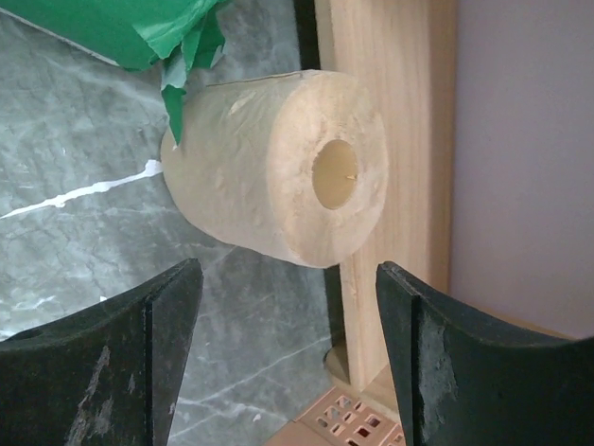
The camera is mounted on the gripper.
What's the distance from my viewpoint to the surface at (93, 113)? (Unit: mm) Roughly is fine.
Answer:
Around 217 mm.
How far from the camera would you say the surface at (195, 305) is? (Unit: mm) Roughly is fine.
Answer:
I'd say 140 mm.
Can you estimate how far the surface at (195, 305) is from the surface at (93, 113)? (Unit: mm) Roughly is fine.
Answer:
It's about 146 mm.
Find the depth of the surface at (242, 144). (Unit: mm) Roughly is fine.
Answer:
That's 189 mm.
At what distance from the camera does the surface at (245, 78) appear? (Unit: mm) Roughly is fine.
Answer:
The surface at (245, 78) sits about 286 mm away.
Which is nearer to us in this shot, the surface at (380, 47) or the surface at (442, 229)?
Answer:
I'd say the surface at (380, 47).
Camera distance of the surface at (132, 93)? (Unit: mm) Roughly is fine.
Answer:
Close to 230 mm.
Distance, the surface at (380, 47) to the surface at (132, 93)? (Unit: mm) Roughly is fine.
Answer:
Close to 186 mm.
